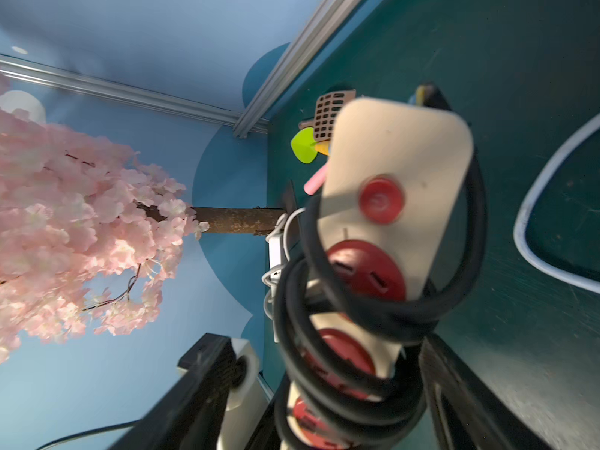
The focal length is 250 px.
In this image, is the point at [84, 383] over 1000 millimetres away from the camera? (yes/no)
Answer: no
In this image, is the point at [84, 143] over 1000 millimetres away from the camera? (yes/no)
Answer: no
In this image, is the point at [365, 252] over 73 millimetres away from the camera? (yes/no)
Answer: yes
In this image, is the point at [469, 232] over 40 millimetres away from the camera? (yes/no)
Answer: yes
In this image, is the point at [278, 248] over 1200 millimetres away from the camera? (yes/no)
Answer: no
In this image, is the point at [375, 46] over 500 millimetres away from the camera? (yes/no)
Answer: no
